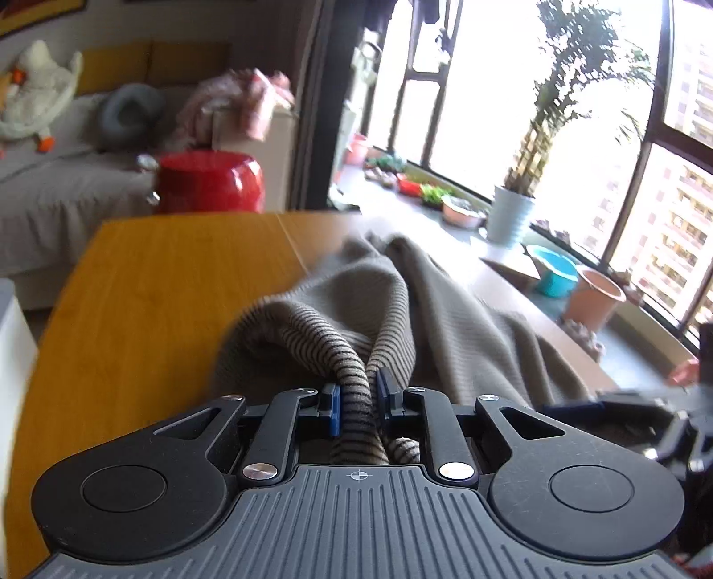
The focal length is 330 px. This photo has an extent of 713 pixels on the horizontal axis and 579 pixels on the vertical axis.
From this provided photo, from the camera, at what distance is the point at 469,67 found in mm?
2379

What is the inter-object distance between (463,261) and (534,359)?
0.249 m

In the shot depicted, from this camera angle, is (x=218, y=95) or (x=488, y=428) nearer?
(x=488, y=428)

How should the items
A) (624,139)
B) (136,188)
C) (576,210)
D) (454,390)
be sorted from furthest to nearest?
(576,210)
(624,139)
(136,188)
(454,390)

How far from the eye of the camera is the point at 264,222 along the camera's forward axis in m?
0.450

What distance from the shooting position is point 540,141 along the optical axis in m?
1.704

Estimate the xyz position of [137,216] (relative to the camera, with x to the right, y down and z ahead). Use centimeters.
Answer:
(-62.6, -22.4, 78.4)

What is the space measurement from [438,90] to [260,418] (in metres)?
3.489

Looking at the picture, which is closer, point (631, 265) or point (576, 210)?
point (631, 265)

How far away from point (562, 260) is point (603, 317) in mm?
464

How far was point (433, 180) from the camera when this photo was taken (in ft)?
9.692

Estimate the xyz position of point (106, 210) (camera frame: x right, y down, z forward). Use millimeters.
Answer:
(-717, -243, 738)

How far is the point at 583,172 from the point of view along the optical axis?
1710 mm

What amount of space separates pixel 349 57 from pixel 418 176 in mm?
1955

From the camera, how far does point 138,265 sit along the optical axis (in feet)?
1.012

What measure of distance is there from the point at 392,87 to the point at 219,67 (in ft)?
9.000

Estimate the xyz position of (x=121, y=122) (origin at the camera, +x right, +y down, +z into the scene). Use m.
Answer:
(-0.993, -0.729, 1.006)

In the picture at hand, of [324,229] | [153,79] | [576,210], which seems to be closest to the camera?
[324,229]

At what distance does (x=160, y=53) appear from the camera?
1077 mm

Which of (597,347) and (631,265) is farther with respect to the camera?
(631,265)

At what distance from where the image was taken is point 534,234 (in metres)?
2.047

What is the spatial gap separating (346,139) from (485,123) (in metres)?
1.388

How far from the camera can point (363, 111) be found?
3.951 m
